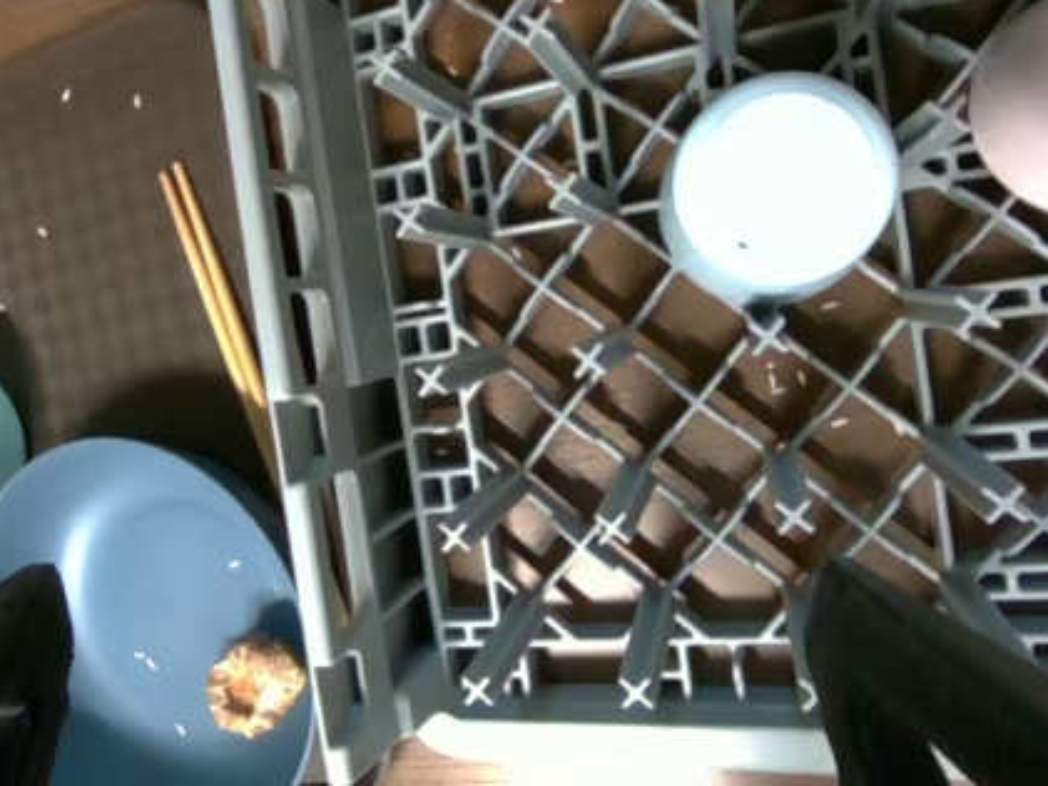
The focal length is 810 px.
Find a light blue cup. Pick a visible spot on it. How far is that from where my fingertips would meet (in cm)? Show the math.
Where the fingertips would meet: at (443, 630), depth ≈ 9.5 cm
Light blue cup: at (782, 187), depth ≈ 21.3 cm
Ahead = object depth - fingertip depth = 21.3 - 9.5 = 11.8 cm
Right of the fingertips ≈ 8.9 cm
Down from the fingertips ≈ -7.4 cm
Distance = √(ahead² + right² + down²) = √(11.8² + 8.9² + (-7.4)²) = 16.5 cm
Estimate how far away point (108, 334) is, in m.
0.424
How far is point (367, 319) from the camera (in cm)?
33.8
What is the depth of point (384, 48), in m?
0.348
